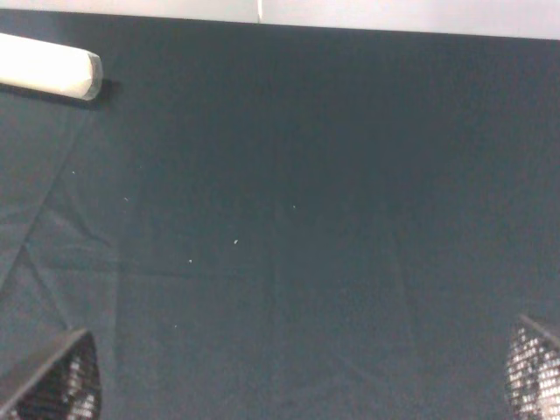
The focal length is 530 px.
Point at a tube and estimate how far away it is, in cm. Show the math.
Position in the image: (48, 73)
Endpoints: (44, 93), (54, 44)
Size in the image = sqrt((54 - 44)**2 + (93 - 44)**2) = 50 px
Physical size ~ 5.0 cm
Distance = focal length * physical size / size in the image = 530 * 5.0 / 50 = 53.0 cm
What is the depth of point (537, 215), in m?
0.47
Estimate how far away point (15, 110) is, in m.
0.54
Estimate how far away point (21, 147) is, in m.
0.51
